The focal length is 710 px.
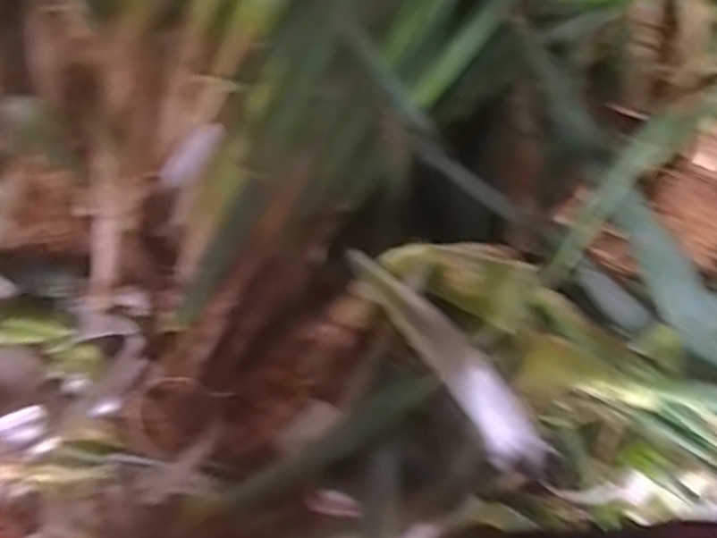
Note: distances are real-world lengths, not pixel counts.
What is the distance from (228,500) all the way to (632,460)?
0.381 meters

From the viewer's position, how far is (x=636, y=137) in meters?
0.722

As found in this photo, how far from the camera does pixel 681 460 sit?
0.691 meters

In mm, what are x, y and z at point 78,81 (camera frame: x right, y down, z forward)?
(-274, -183, 696)

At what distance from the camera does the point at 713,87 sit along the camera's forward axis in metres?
0.728

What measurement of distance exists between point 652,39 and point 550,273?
28.7 cm

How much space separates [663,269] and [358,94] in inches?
14.64

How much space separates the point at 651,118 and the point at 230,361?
0.491 metres

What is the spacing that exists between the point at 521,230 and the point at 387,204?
0.148 meters

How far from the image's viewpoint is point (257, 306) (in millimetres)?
727

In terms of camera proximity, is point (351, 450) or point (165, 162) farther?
point (165, 162)

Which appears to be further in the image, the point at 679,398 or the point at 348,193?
the point at 348,193

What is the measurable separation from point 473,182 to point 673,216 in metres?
0.211

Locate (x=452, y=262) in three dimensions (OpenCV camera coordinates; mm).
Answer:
(93, -7, 702)

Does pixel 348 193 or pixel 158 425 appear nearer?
pixel 158 425

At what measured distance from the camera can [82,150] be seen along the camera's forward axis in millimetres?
699

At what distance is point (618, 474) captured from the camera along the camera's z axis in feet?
2.200

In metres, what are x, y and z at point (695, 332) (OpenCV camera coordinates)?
(0.337, 0.064, 0.712)

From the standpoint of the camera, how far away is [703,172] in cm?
71.1

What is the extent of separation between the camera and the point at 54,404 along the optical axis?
2.268ft

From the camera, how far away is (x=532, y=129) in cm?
81.0
